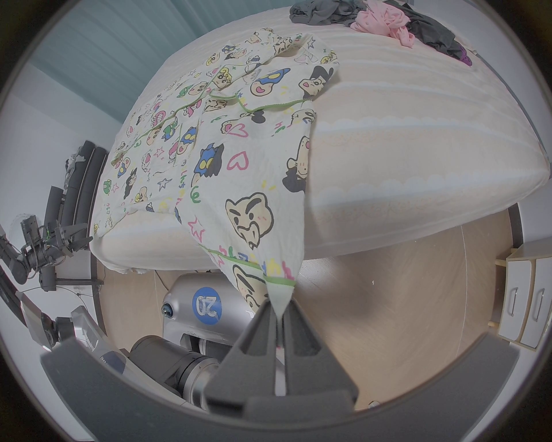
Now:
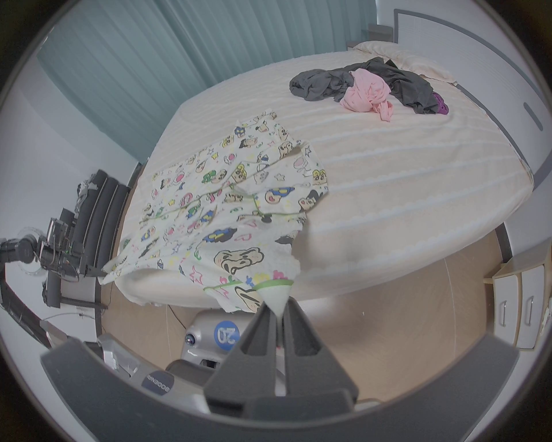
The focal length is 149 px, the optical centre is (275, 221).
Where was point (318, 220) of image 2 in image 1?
[333, 115]
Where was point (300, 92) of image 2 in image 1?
[302, 18]
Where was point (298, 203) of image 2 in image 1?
[299, 87]
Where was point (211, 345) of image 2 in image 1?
[190, 318]
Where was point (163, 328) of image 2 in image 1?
[152, 297]
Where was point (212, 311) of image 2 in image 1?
[194, 275]
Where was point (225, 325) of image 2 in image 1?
[205, 293]
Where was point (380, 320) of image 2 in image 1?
[391, 291]
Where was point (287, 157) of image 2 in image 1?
[285, 56]
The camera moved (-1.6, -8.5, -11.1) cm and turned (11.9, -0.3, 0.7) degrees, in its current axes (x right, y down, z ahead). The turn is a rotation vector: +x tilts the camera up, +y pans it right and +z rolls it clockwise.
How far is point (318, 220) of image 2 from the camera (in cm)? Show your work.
In image 1: (333, 115)
Lens distortion: too large to triangulate
Depth by eye ≈ 26.9 cm
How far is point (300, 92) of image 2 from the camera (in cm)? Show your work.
In image 1: (302, 18)
Lens distortion: too large to triangulate
Depth by eye ≈ 44.3 cm
